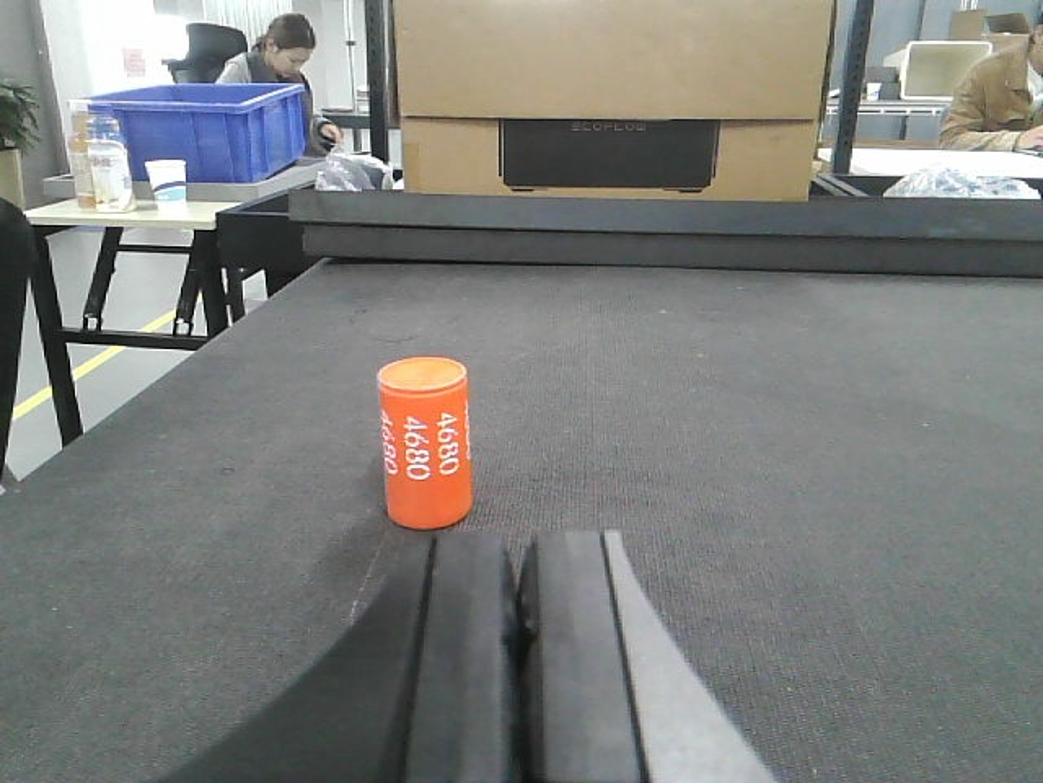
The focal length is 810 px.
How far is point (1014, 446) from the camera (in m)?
0.514
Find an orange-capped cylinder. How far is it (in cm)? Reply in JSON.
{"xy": [426, 428], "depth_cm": 40.0}
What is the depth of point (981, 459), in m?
0.499
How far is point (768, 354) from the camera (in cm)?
66.5
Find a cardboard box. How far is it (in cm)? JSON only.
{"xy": [616, 66], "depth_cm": 88.0}
